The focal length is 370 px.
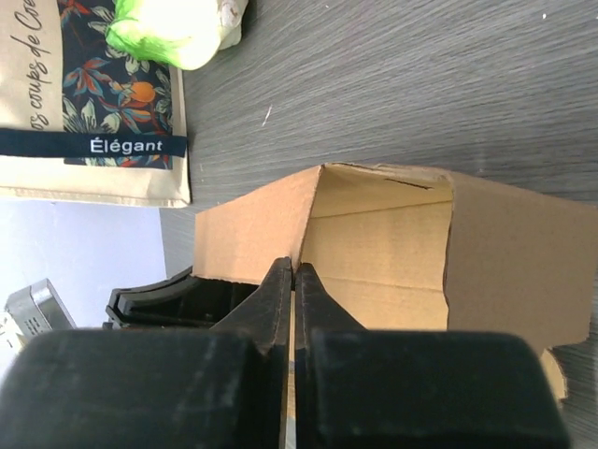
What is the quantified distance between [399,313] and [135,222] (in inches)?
25.20

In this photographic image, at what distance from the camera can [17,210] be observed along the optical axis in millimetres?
625

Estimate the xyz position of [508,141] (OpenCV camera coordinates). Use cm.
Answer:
(10.0, -3.9, 17.4)

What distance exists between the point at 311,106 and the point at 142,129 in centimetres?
28.5

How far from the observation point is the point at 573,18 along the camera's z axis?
148mm

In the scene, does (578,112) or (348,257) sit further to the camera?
(348,257)

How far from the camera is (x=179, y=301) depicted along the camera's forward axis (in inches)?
10.03

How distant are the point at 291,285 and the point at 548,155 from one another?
132mm

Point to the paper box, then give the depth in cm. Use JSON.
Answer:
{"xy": [393, 253], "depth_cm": 23.9}

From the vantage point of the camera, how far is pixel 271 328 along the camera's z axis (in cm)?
7.9

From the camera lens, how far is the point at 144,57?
1.287 ft

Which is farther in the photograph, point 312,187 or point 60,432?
point 312,187

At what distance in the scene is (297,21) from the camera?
0.956 feet

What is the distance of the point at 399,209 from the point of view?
0.755 feet

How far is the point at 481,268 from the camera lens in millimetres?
123

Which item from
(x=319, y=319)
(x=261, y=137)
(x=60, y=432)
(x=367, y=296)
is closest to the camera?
(x=60, y=432)

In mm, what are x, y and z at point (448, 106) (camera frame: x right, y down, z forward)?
(80, -64, 197)

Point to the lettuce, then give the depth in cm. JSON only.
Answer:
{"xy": [177, 27], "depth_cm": 32.0}

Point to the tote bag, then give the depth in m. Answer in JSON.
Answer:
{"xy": [94, 94], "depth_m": 0.432}

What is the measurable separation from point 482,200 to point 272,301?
77 millimetres
